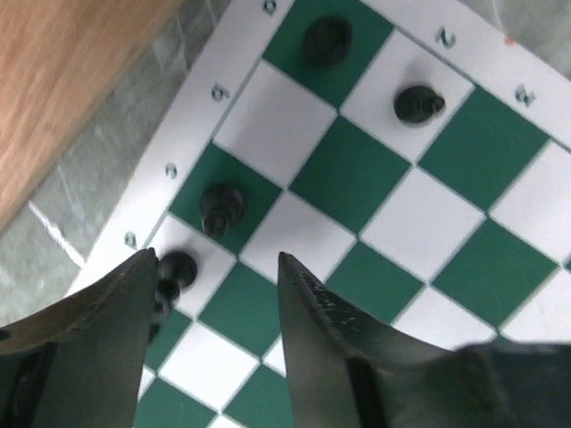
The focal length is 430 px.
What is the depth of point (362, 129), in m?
0.17
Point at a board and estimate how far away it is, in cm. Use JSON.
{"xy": [465, 219], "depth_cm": 17.2}
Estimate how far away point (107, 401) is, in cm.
8.8
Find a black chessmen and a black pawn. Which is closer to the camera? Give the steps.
Black chessmen: at (222, 199), depth ≈ 17.3 cm
Black pawn: at (329, 34), depth ≈ 15.2 cm
Comparison: 15.2 < 17.3
Closer to the camera: black pawn
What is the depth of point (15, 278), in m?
0.20
